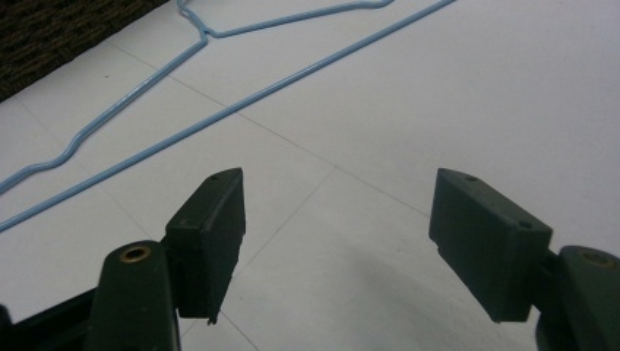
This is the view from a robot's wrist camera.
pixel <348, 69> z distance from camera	8.9 in
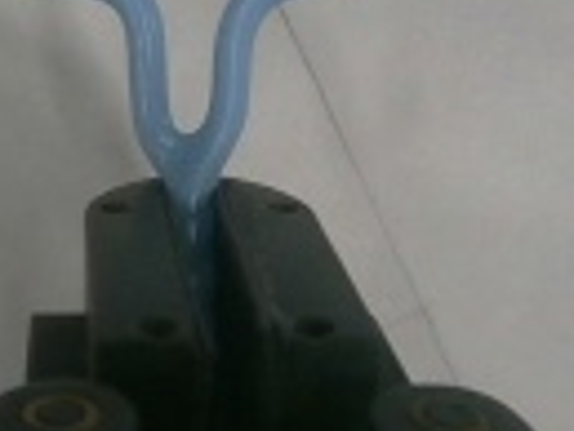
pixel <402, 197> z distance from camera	5.8 in
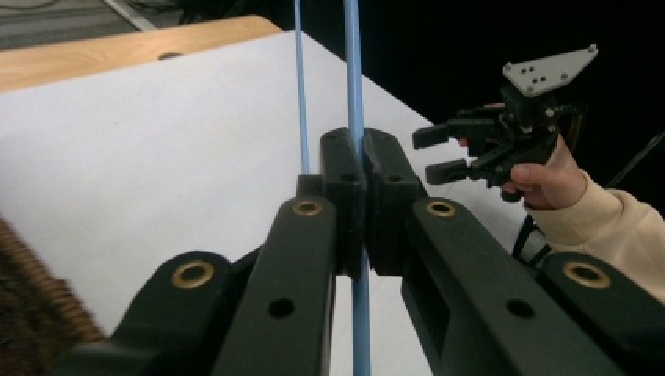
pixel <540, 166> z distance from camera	13.4 in
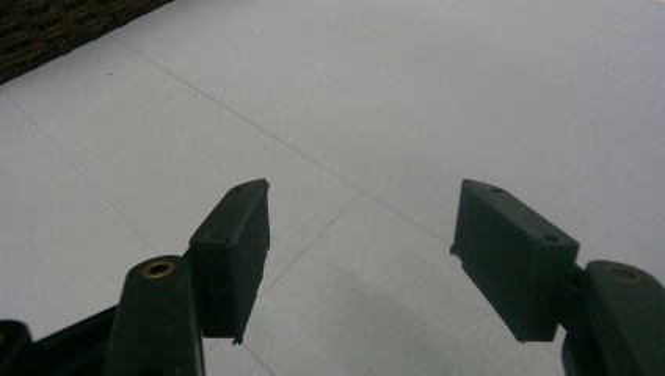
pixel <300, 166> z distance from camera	7.8 in
